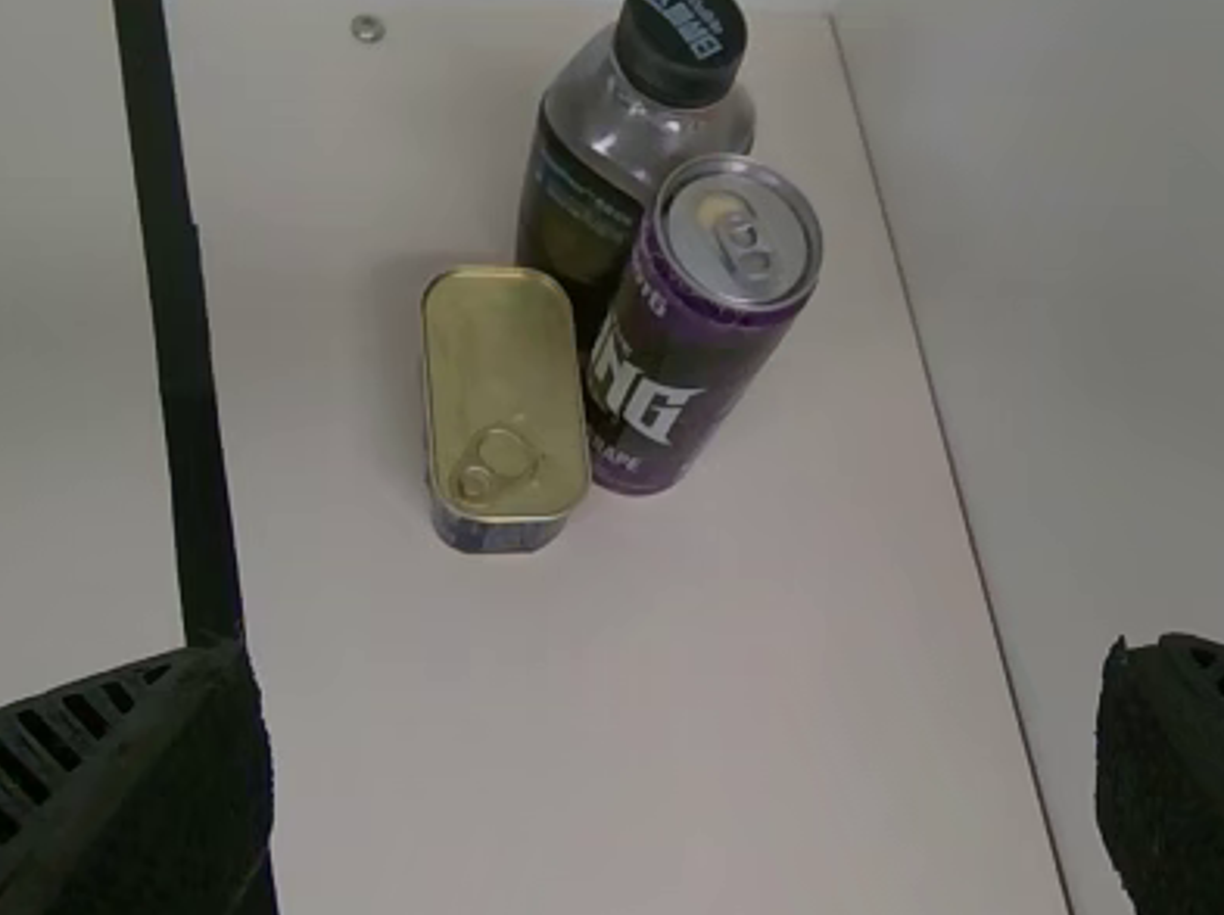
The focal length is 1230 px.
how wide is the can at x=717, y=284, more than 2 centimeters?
Yep
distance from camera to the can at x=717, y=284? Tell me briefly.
About 36.7 centimeters.
